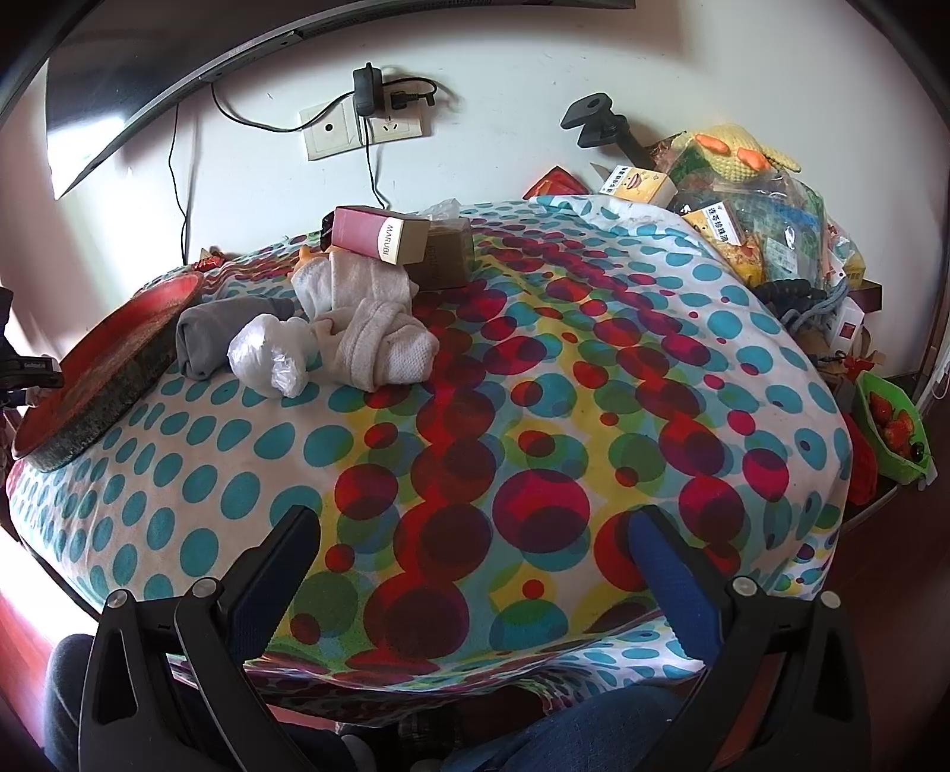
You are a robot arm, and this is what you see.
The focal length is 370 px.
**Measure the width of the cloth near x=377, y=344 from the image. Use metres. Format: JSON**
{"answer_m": 0.053}

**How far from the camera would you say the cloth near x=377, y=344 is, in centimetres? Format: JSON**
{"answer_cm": 16.3}

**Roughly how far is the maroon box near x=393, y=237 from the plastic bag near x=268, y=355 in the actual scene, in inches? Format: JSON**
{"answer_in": 3.9}

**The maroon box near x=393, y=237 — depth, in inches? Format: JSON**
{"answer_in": 7.6}

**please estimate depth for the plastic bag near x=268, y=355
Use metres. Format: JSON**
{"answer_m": 0.151}

